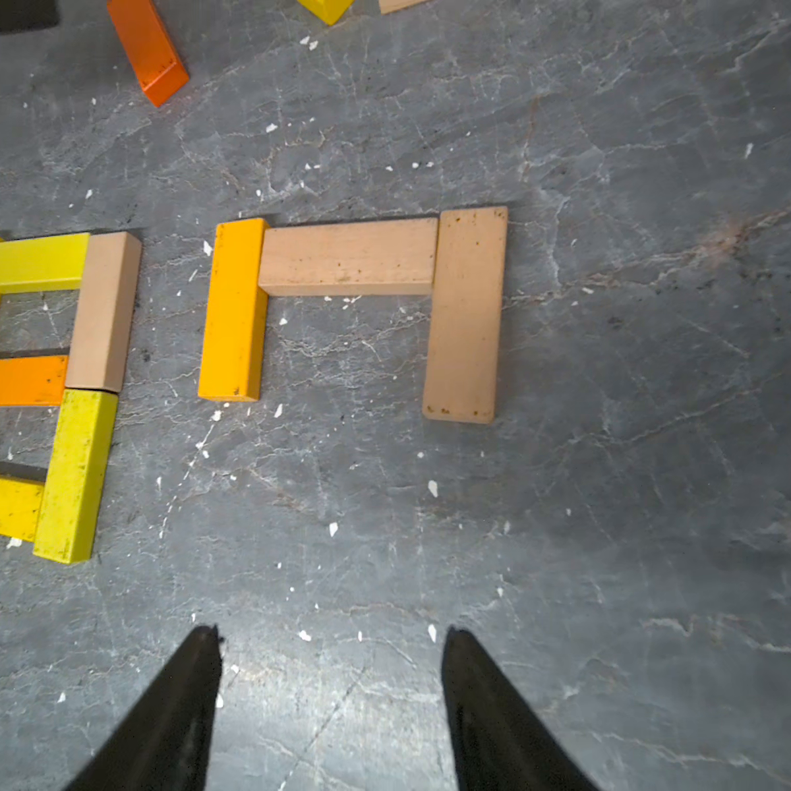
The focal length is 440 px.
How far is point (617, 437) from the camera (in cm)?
18.2
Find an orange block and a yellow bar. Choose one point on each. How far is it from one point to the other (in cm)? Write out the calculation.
Orange block: pixel (24, 380), depth ~ 27.6 cm
Yellow bar: pixel (32, 265), depth ~ 29.0 cm
Gap across the image ~ 7.1 cm
Depth gap = 29.0 - 27.6 = 1.4 cm
Straight-line distance = sqrt(gap across the image**2 + depth gap**2) = sqrt(7.1**2 + 1.4**2) = 7.2 cm
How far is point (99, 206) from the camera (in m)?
0.30
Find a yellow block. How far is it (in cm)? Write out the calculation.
Position in the image: (238, 300)
Edge pixels: (228, 400), (245, 220)
Size in pixels = sqrt((245 - 228)**2 + (400 - 220)**2) = 181 px
True size ~ 9.1 cm
Distance = focal length * true size / size in pixels = 440 * 9.1 / 181 = 22.1 cm
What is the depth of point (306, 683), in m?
0.20
